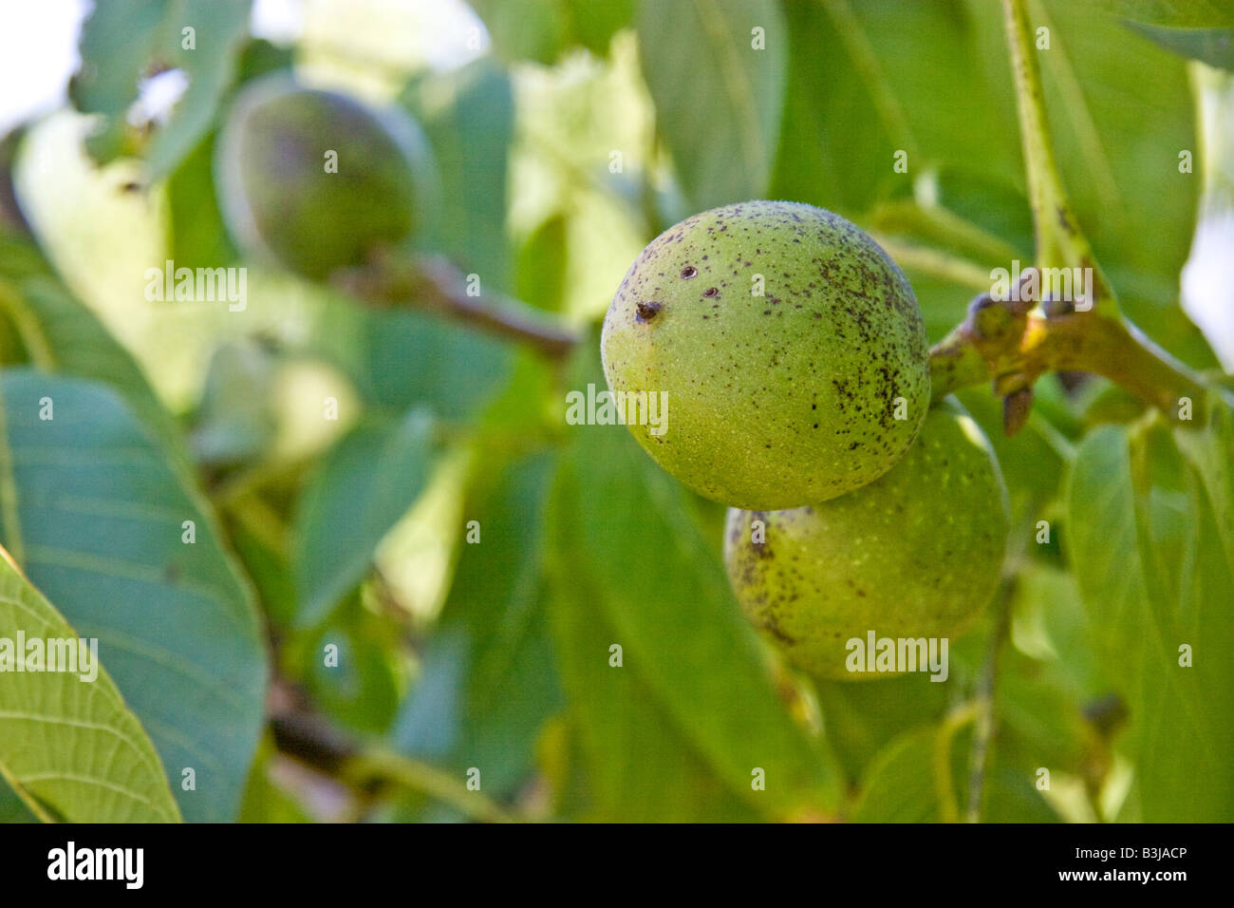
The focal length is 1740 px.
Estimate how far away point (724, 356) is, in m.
0.22
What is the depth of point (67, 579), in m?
0.30
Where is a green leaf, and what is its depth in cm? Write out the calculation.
Pixel: (680, 620)
Edge pixels: (576, 372), (794, 809)
Apparent size = √((794 - 576)² + (809 - 372)²) = 488 px
Physical size ≈ 9.9 cm
Depth = focal length × physical size / apparent size = 1740 × 9.9 / 488 = 35.3 cm
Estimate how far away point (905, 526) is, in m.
0.25
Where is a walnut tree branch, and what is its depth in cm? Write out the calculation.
Pixel: (455, 300)
Edge pixels: (338, 274), (578, 340)
Apparent size = √((578 - 338)² + (340 - 274)²) = 249 px
Physical size ≈ 6.3 cm
Depth = focal length × physical size / apparent size = 1740 × 6.3 / 249 = 44.0 cm
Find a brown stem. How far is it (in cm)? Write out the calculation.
Pixel: (1059, 351)
Edge pixels: (941, 341), (1202, 381)
Apparent size = √((1202 - 941)² + (381 - 341)²) = 264 px
Physical size ≈ 3.7 cm
Depth = focal length × physical size / apparent size = 1740 × 3.7 / 264 = 24.4 cm
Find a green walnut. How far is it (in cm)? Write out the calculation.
Pixel: (769, 354)
Edge pixels: (626, 278), (914, 431)
Apparent size = √((914 - 626)² + (431 - 278)²) = 326 px
Physical size ≈ 4.2 cm
Depth = focal length × physical size / apparent size = 1740 × 4.2 / 326 = 22.4 cm
